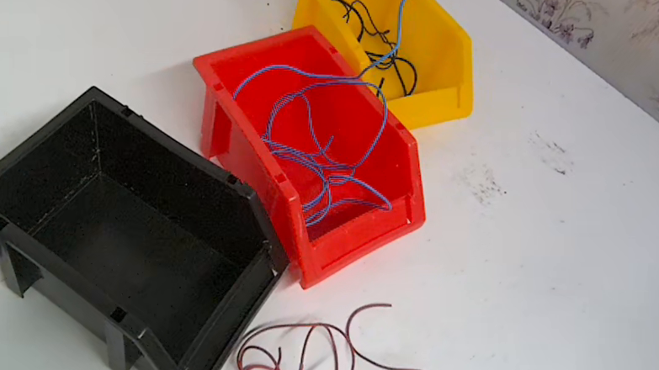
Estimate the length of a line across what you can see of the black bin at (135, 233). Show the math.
Real size ≈ 18.5 cm
Edges: (0, 160), (248, 322)
Size in pixels = √((248 − 0)² + (322 − 160)²) = 296 px
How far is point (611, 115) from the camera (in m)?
0.623
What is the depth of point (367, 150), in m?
0.473
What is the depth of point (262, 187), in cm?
41.3
